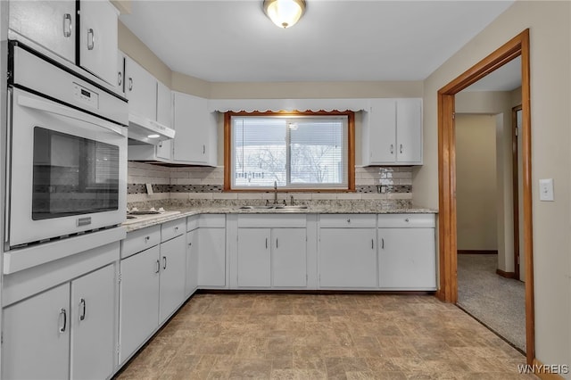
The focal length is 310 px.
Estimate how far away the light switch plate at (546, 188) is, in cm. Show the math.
Edges: (546, 178), (547, 201)
True span ≈ 13.1 cm
Span in pixels = sqrt((547 - 546)^2 + (201 - 178)^2) = 23 px
Distance = focal length * true span / span in pixels = 310 * 13.1 / 23 = 176.6 cm
